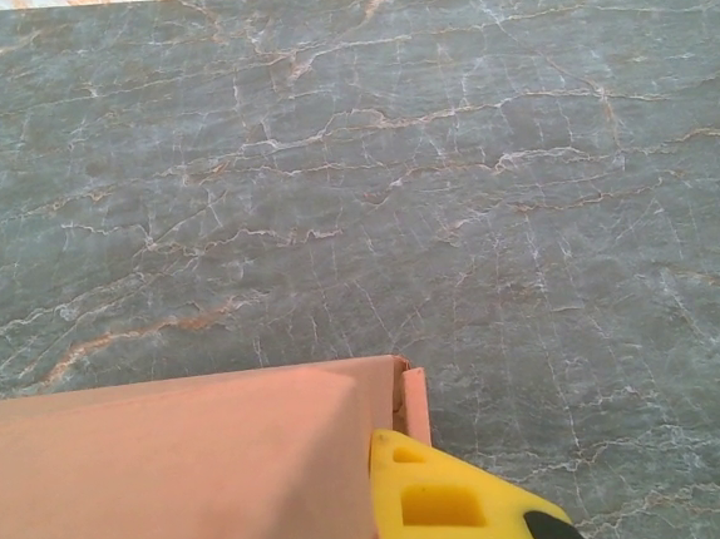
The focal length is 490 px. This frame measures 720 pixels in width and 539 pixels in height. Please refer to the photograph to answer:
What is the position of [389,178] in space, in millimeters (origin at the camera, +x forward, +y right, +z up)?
(236, 14, 44)

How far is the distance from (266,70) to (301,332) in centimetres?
17.8

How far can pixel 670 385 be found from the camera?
0.165 m

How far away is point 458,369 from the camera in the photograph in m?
0.182

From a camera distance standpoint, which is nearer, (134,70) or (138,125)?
(138,125)

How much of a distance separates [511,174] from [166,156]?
0.185 metres

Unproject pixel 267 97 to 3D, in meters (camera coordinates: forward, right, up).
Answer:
(0.284, -0.053, 0.100)

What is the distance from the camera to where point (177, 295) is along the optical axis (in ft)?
0.729

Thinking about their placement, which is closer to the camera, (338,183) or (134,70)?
(338,183)

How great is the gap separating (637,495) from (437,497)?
0.381ft

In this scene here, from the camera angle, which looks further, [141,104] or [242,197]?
[141,104]

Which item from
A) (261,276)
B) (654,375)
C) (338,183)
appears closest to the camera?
(654,375)

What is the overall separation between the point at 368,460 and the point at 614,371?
0.129m

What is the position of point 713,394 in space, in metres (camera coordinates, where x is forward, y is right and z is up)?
(0.161, 0.119, -0.042)

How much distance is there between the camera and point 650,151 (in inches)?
8.55

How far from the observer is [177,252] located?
235 mm

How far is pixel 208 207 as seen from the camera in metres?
0.247

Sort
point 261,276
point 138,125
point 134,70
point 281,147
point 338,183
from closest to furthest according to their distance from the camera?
1. point 261,276
2. point 338,183
3. point 281,147
4. point 138,125
5. point 134,70

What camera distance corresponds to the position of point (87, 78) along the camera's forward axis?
1.076ft

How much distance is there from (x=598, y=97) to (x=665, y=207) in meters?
0.071

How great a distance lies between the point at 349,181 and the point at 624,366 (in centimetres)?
14.3

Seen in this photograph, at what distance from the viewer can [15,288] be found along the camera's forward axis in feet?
0.792

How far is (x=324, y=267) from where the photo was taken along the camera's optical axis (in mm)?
216
